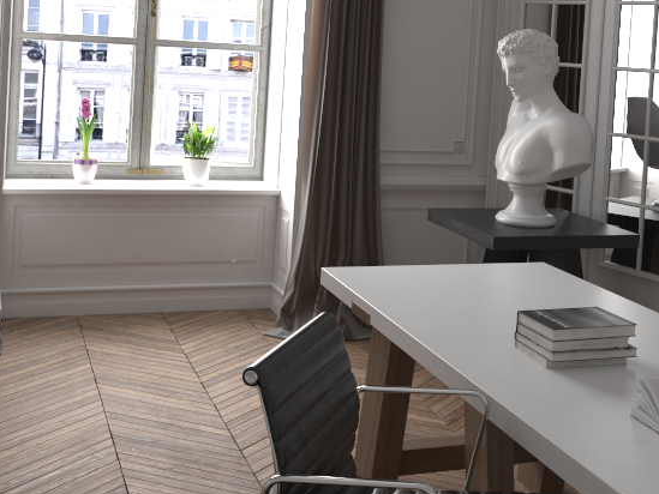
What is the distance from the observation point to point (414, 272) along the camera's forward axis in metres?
3.83

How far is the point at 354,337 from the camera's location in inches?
224

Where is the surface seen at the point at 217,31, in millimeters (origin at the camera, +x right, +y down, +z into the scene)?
(-959, -1830, 9000)

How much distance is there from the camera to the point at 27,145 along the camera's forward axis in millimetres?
8772

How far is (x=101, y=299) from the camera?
19.6 feet

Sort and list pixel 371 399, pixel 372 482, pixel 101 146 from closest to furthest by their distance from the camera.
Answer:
pixel 372 482, pixel 371 399, pixel 101 146

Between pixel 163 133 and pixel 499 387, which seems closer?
pixel 499 387

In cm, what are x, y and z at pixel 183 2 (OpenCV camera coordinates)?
(-124, -205, 889)

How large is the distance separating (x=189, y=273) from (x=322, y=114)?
3.95 feet

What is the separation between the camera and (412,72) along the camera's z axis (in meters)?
5.89

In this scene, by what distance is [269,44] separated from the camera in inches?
248

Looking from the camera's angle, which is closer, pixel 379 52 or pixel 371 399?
pixel 371 399

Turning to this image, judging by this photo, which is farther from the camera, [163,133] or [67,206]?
[163,133]

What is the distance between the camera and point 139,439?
426 cm

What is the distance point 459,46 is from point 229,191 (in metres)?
1.53

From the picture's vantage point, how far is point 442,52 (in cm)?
592

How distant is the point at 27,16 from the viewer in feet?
28.1

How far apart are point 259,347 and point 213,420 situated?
3.40 feet

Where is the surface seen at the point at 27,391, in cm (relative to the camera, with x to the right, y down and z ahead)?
(-127, 59, 475)

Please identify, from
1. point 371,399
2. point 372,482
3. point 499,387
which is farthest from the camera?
point 371,399

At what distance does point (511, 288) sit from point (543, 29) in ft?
7.91

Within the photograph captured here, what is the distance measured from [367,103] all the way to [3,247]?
206cm

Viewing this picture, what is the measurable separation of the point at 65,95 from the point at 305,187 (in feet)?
12.5
